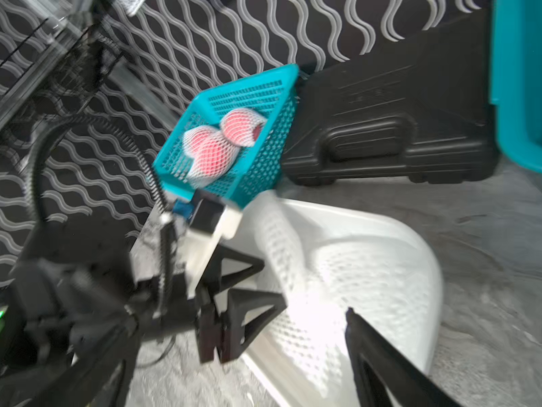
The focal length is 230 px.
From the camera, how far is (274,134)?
0.361 meters

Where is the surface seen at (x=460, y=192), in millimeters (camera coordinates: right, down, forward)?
(198, -11, 269)

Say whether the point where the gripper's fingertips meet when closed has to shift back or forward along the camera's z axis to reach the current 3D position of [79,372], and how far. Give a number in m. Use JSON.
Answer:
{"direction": "back", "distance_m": 0.035}

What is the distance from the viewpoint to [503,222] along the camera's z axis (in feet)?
0.789

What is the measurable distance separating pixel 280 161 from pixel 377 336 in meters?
0.282

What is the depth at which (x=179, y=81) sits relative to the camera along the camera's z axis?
590mm

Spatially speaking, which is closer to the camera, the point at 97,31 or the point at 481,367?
the point at 481,367

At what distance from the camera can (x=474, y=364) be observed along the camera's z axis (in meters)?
0.209

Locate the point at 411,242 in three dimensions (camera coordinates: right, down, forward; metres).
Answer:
(0.113, 0.029, 0.202)

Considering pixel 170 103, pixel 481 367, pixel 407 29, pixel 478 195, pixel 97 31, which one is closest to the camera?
pixel 481 367

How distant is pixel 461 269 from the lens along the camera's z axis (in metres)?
0.239

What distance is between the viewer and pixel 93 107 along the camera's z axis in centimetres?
57.8

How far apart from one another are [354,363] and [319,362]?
185 mm

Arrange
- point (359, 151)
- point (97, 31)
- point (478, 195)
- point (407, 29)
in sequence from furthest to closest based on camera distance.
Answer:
point (97, 31), point (407, 29), point (359, 151), point (478, 195)

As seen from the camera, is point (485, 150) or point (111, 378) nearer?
point (111, 378)

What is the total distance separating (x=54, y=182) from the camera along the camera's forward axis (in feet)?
1.696

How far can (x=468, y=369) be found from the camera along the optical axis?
0.686 ft

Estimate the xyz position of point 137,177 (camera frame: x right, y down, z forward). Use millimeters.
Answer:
(-429, -79, 677)

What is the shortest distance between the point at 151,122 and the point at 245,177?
21.90 inches

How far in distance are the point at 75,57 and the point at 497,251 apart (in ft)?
2.628

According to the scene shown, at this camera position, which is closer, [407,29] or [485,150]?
[485,150]

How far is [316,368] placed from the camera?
249mm

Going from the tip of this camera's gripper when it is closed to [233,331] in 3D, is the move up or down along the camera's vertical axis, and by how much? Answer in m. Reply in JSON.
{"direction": "down", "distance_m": 0.060}

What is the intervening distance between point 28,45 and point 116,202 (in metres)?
0.398

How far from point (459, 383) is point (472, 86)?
24.6cm

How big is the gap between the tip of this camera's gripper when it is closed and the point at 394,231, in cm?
16.6

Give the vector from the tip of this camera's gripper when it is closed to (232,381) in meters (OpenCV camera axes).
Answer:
(-0.041, 0.169, 0.203)
